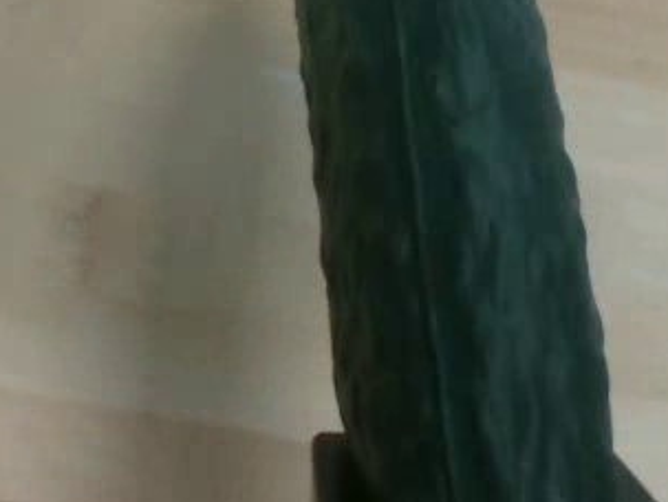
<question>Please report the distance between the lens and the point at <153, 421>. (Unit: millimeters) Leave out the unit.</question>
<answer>258</answer>
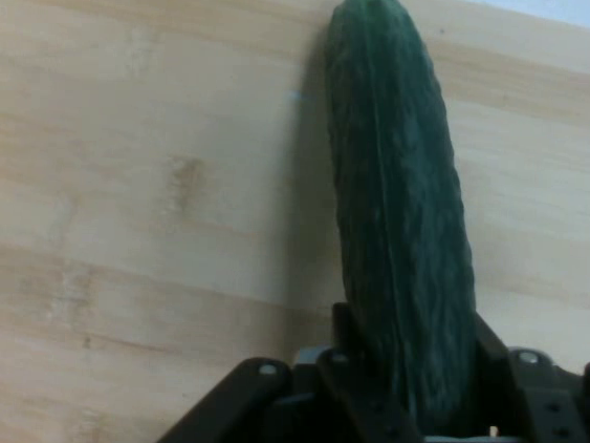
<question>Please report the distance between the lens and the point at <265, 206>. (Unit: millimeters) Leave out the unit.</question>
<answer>209</answer>
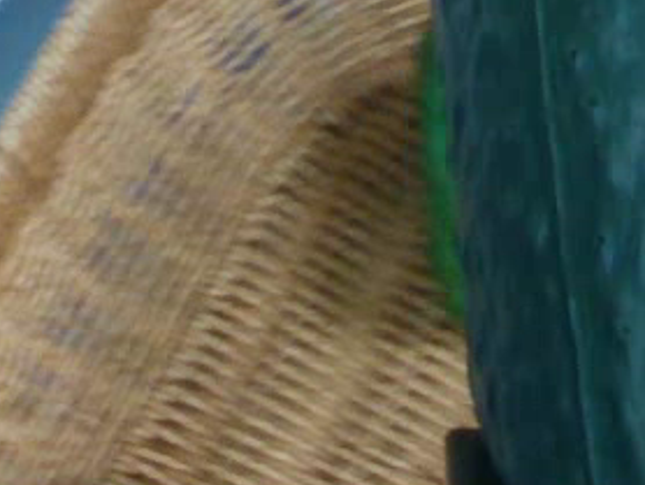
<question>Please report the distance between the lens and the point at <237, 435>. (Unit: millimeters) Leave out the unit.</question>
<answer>367</answer>
